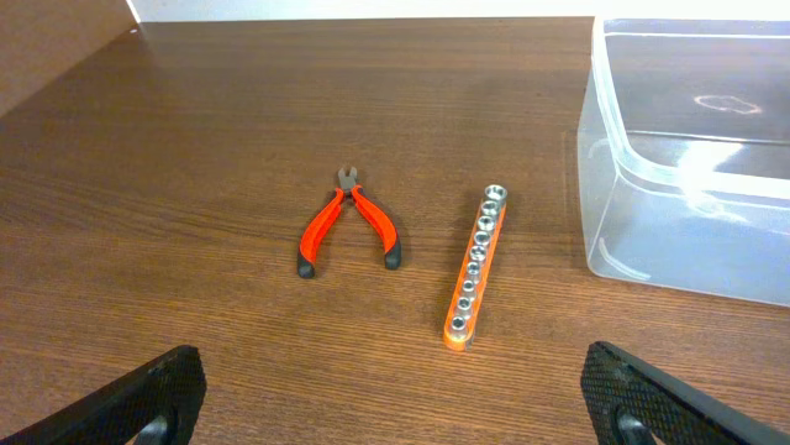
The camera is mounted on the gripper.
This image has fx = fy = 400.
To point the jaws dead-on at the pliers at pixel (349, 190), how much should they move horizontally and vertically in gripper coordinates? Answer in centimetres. Go 4 centimetres to the left and 5 centimetres down.
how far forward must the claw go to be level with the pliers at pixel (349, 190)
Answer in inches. 9 inches along the approach axis.
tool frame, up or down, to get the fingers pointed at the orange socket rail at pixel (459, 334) Go down.
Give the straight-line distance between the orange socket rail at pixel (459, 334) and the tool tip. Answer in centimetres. Distance is 14 centimetres.
